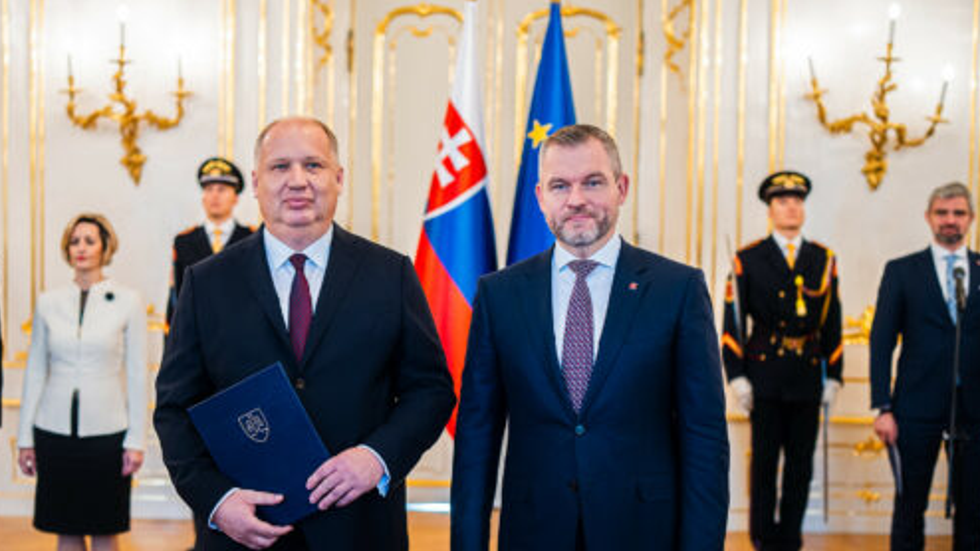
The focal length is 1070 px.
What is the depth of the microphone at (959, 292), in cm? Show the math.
Edge pixels: (957, 265), (960, 316)
Real span parallel to the image plane ≈ 16.5 cm
Span in the image = √((960 - 957)² + (316 - 265)²) = 51 px
Depth = focal length · real span / span in the image = 1070 · 16.5 / 51 = 346.2 cm
